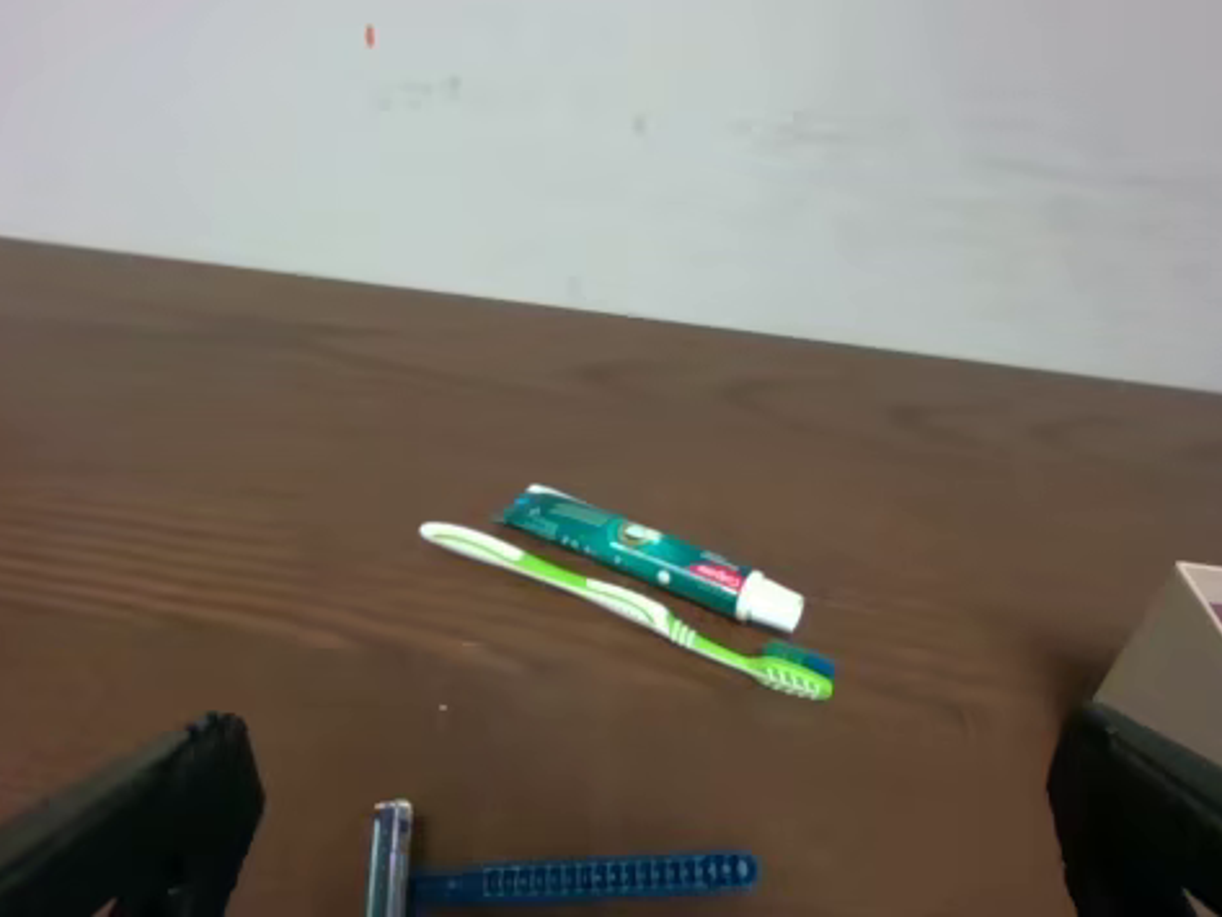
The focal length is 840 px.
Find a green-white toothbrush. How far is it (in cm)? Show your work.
Pixel: (791, 670)
Edge pixels: (423, 535), (833, 685)
Apparent size = √((833 − 423)² + (685 − 535)²) = 437 px
True size ≈ 18.3 cm
Depth = focal length × true size ÷ apparent size = 840 × 18.3 ÷ 437 = 35.2 cm
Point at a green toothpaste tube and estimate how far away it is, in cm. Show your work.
Pixel: (654, 556)
Edge pixels: (515, 502), (798, 616)
Apparent size = √((798 − 515)² + (616 − 502)²) = 305 px
True size ≈ 13.9 cm
Depth = focal length × true size ÷ apparent size = 840 × 13.9 ÷ 305 = 38.3 cm
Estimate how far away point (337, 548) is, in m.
0.365
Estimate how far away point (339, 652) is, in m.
0.316
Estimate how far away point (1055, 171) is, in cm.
54.7
